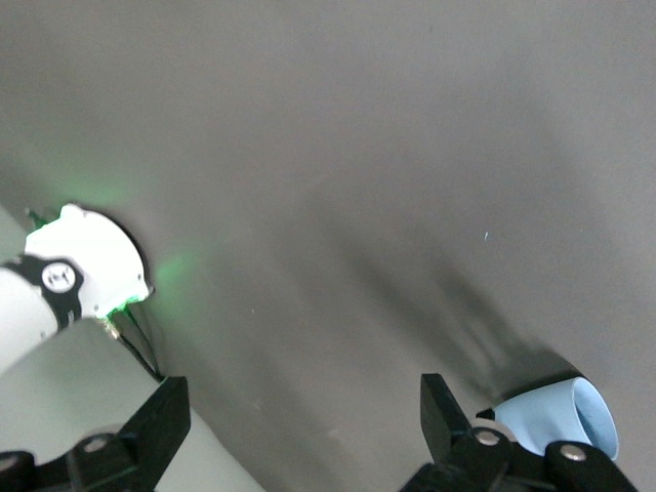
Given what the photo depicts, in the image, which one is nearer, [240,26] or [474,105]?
[474,105]

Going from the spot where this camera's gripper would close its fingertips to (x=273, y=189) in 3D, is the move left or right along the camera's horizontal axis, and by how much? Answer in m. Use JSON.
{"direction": "left", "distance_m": 0.057}

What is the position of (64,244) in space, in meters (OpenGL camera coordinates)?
(-0.389, 0.009, -0.574)

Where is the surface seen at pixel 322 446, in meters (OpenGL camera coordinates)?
(-0.015, -0.342, -0.690)

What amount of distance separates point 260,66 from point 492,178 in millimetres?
249

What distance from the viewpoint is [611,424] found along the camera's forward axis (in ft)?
1.369

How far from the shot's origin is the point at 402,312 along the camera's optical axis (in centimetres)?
47.6

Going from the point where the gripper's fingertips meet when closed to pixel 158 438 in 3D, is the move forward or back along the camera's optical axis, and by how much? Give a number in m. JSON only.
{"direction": "back", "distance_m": 0.041}

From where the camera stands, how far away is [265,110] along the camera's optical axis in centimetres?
41.5

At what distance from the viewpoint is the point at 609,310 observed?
1.236 feet

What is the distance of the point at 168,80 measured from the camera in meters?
0.445

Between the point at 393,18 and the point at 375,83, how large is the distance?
5.3 cm

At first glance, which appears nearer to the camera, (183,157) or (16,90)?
(183,157)

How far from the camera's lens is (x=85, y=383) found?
28.76 inches

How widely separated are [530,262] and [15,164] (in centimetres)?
76.9

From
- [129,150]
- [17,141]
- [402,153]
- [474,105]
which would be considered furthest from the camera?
[17,141]

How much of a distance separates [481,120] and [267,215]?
0.261 m

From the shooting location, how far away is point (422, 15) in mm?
318

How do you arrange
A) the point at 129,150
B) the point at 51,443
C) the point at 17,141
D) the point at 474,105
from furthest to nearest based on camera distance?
the point at 51,443, the point at 17,141, the point at 129,150, the point at 474,105

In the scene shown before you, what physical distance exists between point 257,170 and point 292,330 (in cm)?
23.7

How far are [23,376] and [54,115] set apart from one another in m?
0.453

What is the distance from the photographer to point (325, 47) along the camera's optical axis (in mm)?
360

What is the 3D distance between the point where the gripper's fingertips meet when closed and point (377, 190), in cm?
28.1

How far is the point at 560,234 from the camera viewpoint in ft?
1.182

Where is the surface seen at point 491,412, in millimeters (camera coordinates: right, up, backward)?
(197, -200, -486)

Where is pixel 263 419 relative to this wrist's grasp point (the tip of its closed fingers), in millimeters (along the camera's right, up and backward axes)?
(-113, -248, -561)

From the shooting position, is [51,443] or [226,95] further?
[51,443]
